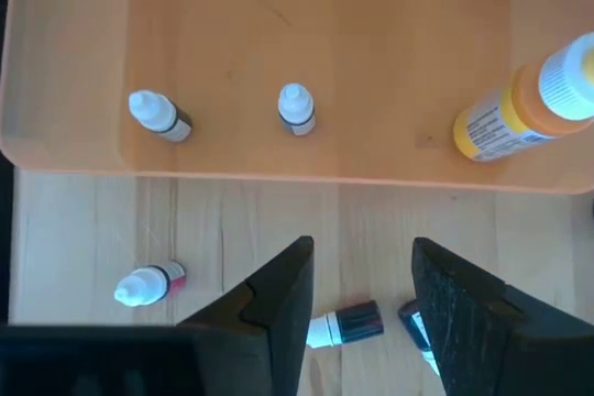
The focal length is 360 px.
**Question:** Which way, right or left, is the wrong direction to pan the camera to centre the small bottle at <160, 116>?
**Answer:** Right

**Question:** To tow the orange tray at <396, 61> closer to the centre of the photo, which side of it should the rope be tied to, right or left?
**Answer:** Left

